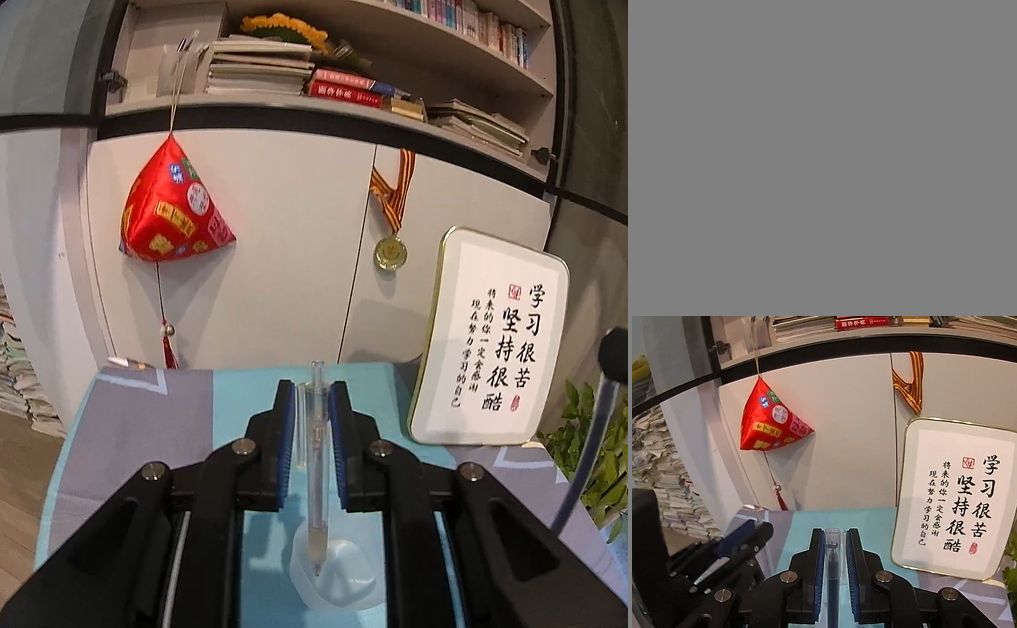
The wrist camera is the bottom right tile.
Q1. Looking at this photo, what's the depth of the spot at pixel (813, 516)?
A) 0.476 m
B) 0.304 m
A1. A

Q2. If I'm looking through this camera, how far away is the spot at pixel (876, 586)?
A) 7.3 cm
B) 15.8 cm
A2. A

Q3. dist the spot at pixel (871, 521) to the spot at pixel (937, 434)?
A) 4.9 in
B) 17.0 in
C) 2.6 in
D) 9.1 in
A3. D

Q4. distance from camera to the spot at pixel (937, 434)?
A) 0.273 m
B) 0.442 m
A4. A

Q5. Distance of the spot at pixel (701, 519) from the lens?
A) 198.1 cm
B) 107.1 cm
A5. B

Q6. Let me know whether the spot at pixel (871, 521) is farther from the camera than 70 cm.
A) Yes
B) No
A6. B

